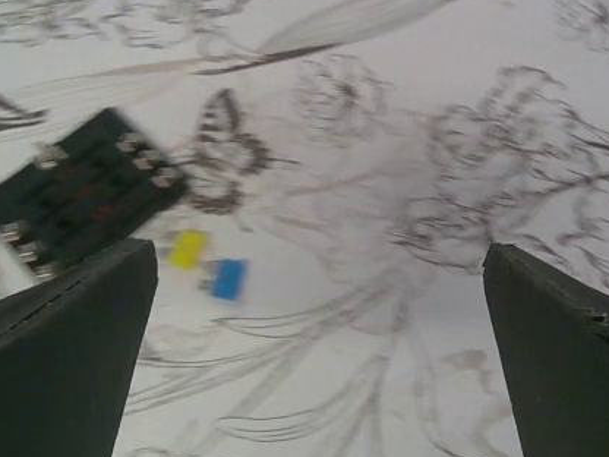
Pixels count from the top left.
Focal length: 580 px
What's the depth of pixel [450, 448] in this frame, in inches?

around 9.8 inches

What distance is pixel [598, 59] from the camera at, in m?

around 0.330 metres

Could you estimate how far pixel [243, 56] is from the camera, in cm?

around 33.5 centimetres

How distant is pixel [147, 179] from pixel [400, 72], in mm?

around 154 millimetres

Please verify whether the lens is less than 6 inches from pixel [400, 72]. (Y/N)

N

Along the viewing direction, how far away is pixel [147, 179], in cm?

around 29.6 centimetres

